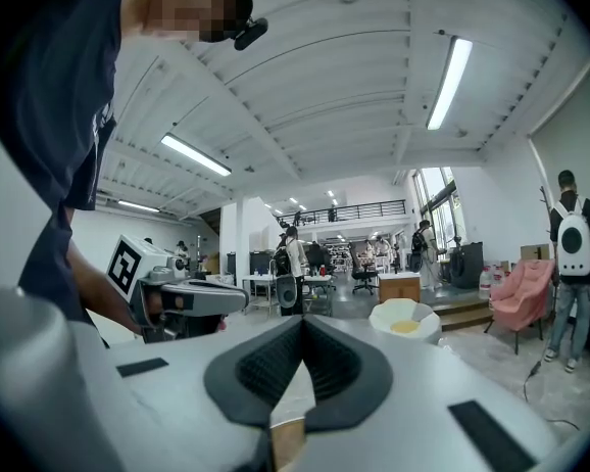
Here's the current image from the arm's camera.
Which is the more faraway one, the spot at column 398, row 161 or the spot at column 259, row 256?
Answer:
Of the two, the spot at column 398, row 161 and the spot at column 259, row 256, the farther is the spot at column 259, row 256.
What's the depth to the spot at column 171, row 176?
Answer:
The z-distance from the camera to the spot at column 171, row 176 is 269 centimetres.
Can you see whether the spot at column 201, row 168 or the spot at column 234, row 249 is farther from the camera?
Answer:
From the camera's viewpoint, the farther of the spot at column 201, row 168 and the spot at column 234, row 249 is the spot at column 234, row 249.
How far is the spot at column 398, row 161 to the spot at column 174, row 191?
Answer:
The actual distance between the spot at column 398, row 161 and the spot at column 174, row 191 is close to 530 centimetres.
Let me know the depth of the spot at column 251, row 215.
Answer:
The spot at column 251, row 215 is at a depth of 418 centimetres.
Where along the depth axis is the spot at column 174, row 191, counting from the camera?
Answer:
The camera depth at the spot at column 174, row 191 is 354 centimetres.
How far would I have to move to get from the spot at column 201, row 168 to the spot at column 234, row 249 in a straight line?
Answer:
The spot at column 201, row 168 and the spot at column 234, row 249 sit about 232 centimetres from each other.
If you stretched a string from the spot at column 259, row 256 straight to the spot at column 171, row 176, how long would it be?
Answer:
Taking depth into account, the spot at column 259, row 256 and the spot at column 171, row 176 are 267 centimetres apart.
